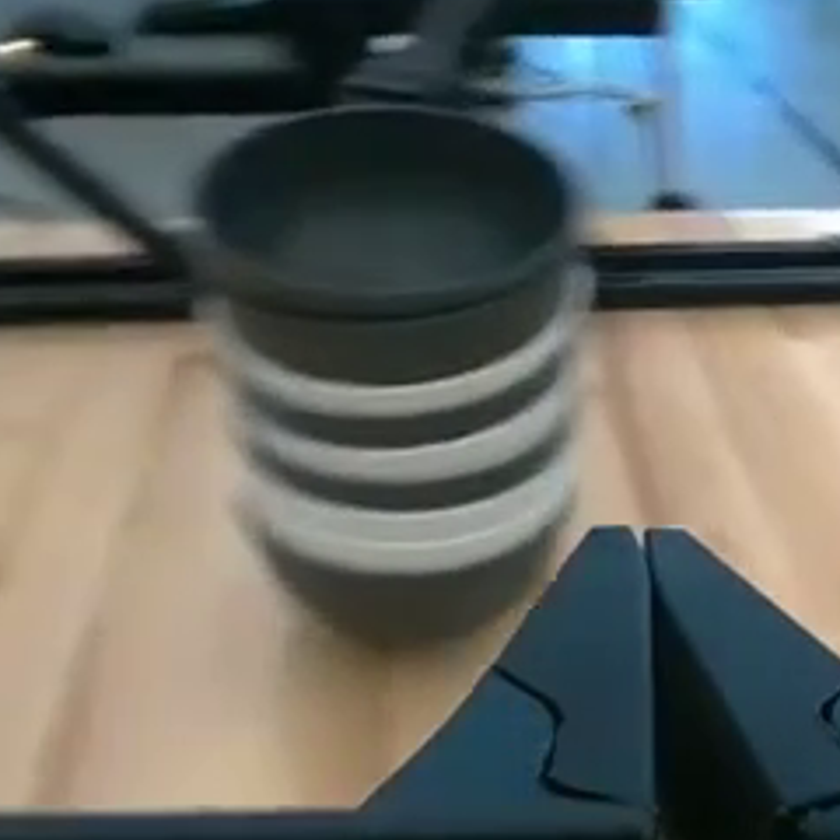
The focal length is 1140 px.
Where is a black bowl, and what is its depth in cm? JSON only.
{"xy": [383, 211], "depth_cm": 49.0}
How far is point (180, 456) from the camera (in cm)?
64.5
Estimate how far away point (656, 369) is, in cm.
75.4
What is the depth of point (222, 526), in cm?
59.4
